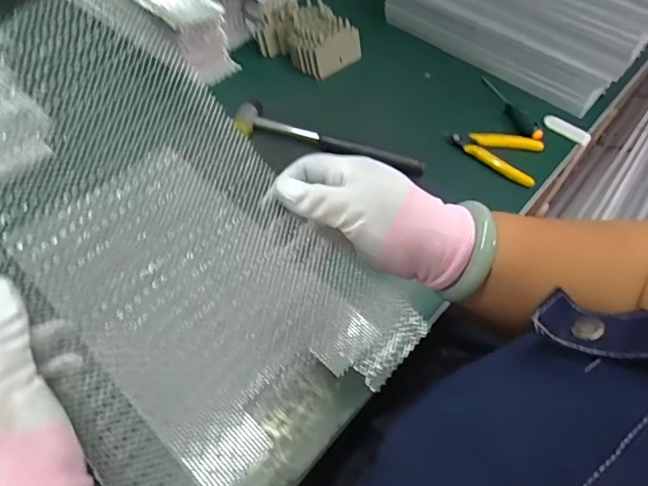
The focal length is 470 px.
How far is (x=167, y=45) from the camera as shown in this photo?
0.314 metres

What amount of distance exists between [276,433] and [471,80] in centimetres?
59.0

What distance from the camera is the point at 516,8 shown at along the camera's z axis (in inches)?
23.76

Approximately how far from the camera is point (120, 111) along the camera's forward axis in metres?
0.302

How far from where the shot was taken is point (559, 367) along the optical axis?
0.223m

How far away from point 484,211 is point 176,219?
207 millimetres

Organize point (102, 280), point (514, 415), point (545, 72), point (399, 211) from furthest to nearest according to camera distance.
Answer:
point (545, 72), point (399, 211), point (102, 280), point (514, 415)

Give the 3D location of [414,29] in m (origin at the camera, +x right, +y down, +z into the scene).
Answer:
(0.140, -0.329, 0.720)

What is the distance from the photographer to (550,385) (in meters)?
0.220

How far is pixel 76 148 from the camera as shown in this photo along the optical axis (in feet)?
0.959

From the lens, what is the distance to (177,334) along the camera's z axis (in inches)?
10.50

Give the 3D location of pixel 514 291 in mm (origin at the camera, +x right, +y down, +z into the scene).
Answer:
(130, 33, 319)

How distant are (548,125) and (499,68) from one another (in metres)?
0.110

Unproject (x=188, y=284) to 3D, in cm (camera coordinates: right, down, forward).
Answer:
(-8.0, 2.4, 27.5)

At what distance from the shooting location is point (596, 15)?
553 mm

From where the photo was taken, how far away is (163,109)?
31.0 centimetres

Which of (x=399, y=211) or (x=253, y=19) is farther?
(x=253, y=19)

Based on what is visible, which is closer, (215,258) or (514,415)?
(514,415)

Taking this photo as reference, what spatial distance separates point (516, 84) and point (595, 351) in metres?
0.551

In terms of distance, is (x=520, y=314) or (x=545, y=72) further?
(x=545, y=72)

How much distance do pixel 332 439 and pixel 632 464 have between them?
0.267 metres

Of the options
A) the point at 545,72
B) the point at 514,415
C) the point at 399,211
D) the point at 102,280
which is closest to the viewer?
the point at 514,415

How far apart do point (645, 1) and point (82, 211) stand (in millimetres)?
608
